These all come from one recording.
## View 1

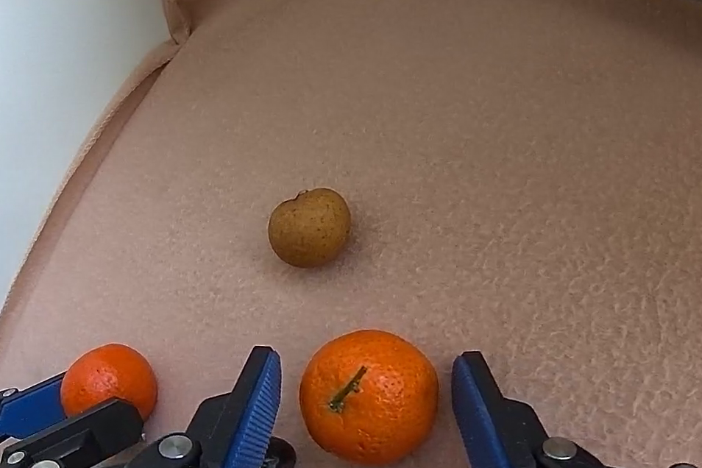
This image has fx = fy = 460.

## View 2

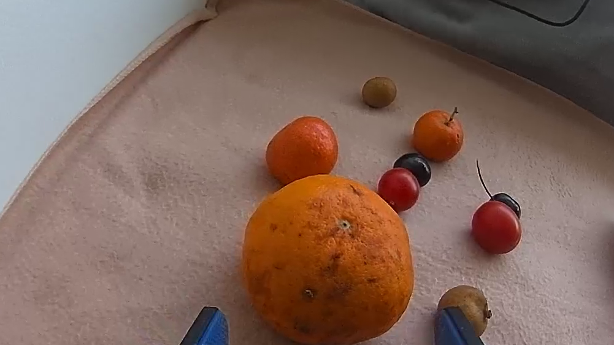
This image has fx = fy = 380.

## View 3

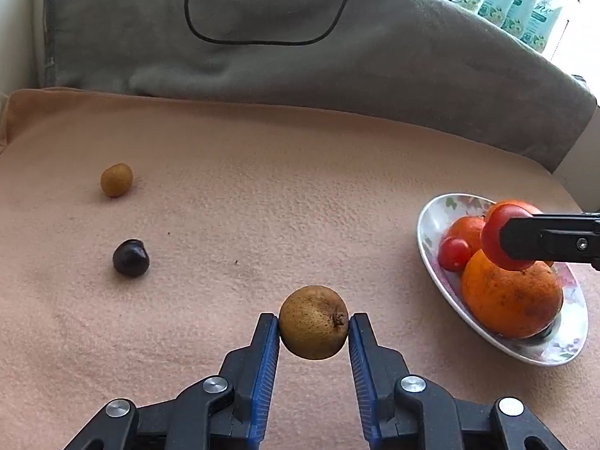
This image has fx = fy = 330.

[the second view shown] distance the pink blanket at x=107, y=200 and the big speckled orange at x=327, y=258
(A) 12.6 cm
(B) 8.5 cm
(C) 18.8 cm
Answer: A
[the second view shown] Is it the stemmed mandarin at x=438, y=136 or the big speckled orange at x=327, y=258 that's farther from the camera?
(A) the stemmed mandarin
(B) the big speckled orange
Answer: A
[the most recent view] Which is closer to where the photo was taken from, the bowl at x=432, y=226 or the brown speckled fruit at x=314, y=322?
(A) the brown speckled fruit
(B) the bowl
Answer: A
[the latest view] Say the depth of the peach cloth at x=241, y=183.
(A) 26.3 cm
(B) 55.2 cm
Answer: A
